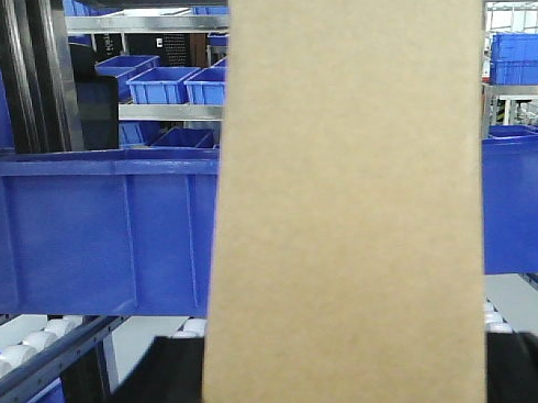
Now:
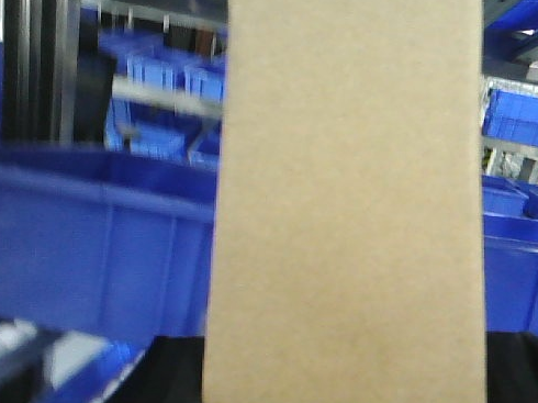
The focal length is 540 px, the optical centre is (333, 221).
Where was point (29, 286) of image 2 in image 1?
[63, 276]
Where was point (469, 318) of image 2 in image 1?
moved
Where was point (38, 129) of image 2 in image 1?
[50, 144]
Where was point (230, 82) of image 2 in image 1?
moved
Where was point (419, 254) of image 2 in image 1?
moved
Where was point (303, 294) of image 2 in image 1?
moved
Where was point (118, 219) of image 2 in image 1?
[135, 191]
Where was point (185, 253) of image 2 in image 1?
[203, 214]
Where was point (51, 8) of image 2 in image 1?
[37, 25]
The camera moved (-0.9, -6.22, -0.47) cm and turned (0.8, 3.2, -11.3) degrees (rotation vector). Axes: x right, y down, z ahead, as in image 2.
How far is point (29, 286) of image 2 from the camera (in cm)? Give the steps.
Match in image 1: (63, 276)
Lens distortion: small
Corrected for the turn = (63, 276) rotated by (-0.8, -3.2, 11.3) degrees = (18, 227)
Parallax in y = 227 - 286 = -59 px
Pixels from centre = 227 - 221 = 6 px
Depth = (focal length * move down - pixels from centre * move ahead) / parallax = (540 * (-6.22) - 6 * (-0.47)) / (-59) = (-3358.8 - (-2.82)) / (-59) = -3355.98 / (-59) = 56.9 cm
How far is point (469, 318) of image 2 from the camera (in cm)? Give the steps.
Match in image 1: it moved, so can't triangulate
Depth by eye ≈ 9.0 cm
